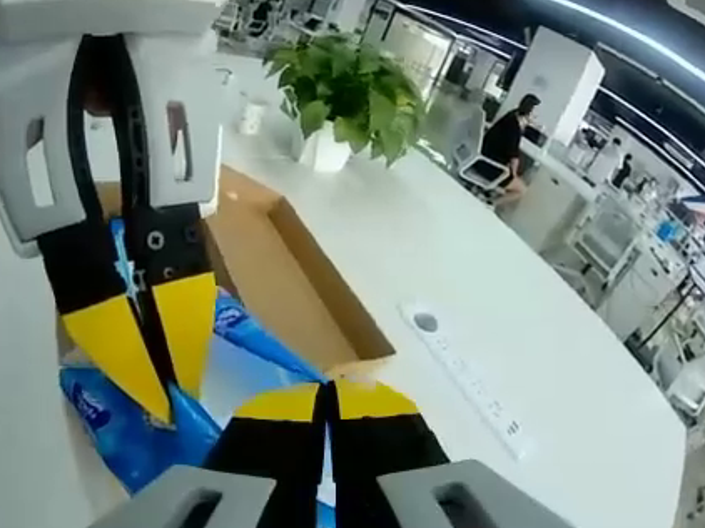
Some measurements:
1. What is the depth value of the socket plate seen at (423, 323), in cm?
52.1
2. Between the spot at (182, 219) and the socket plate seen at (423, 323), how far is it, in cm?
46.5
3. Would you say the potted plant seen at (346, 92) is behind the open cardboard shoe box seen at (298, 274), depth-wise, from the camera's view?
yes
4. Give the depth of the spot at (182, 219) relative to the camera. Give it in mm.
96
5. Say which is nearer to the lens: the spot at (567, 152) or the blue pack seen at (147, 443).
blue pack seen at (147, 443)
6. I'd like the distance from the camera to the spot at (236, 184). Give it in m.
0.467
